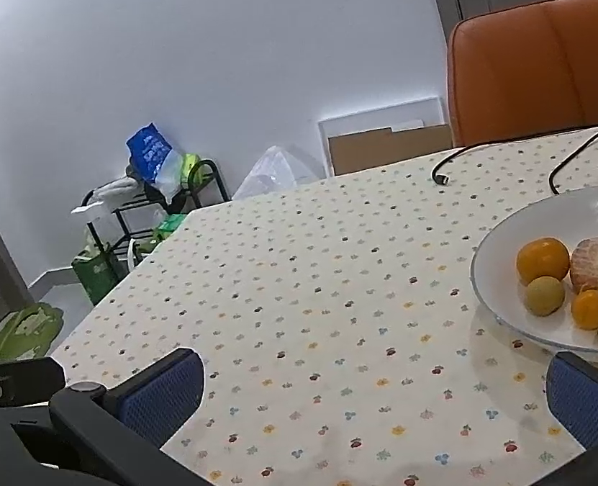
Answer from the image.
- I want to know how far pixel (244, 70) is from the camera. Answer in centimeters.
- approx. 194.1 centimeters
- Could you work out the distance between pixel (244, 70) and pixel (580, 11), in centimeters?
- approx. 140.5 centimeters
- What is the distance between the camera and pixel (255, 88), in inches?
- approx. 77.3 inches
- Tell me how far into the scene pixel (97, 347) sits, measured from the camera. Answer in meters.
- approx. 0.518 meters
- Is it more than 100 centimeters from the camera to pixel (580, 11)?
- no
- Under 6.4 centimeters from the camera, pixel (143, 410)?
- no
